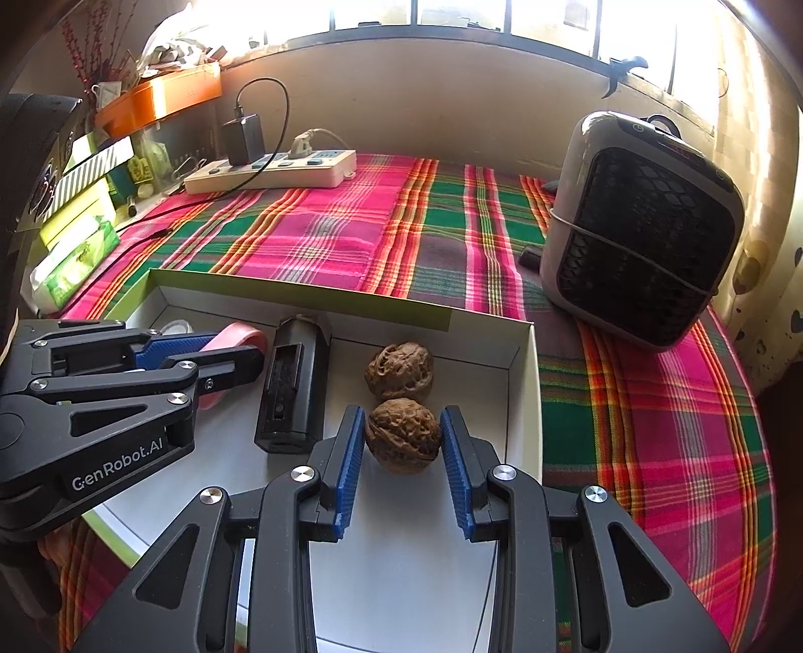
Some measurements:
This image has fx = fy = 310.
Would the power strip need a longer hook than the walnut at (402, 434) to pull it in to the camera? yes
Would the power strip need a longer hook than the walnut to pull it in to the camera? yes
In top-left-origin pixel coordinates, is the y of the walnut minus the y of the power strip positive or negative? positive
